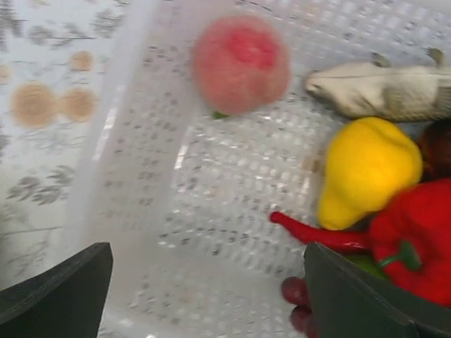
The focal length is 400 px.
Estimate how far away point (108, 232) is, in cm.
27.6
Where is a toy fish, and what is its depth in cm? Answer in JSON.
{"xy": [414, 92], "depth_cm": 26.7}
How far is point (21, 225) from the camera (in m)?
0.354
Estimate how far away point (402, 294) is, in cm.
9.4
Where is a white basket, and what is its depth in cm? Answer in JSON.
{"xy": [180, 187], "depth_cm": 34.1}
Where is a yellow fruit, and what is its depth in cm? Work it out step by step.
Location: (374, 161)
Opposite edges: (319, 200), (406, 135)
Size in pixels = √((406 - 319)² + (200 - 135)²) = 109 px
Actual size ≈ 7.7 cm
Depth = focal length · actual size / size in pixels = 400 · 7.7 / 109 = 28.3 cm
